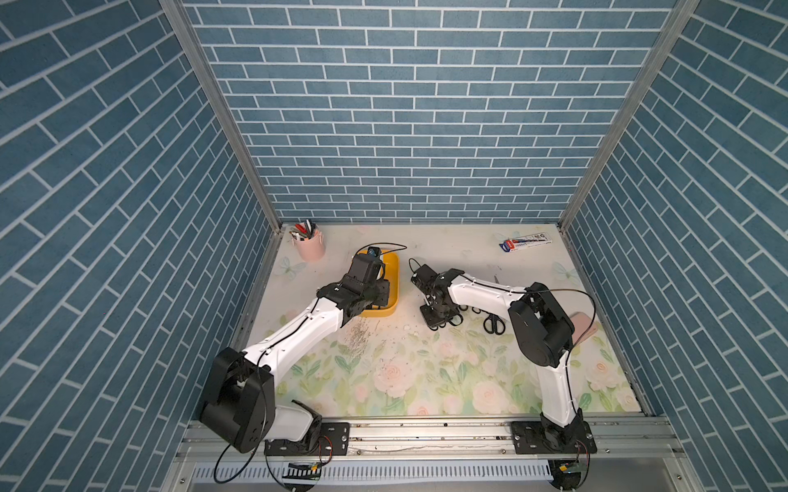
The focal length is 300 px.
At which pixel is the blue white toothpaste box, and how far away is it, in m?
(530, 240), 1.167 m
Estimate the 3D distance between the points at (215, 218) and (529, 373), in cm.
101.2
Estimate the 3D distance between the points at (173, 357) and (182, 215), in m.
0.342
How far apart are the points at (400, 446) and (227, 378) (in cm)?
49.3
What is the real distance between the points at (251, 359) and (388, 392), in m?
0.480
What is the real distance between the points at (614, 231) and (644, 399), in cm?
50.4
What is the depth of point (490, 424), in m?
0.790
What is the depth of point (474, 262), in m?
1.116
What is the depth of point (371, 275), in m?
0.670
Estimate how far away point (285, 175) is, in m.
1.091
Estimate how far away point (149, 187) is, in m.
0.662
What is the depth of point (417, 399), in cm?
81.9
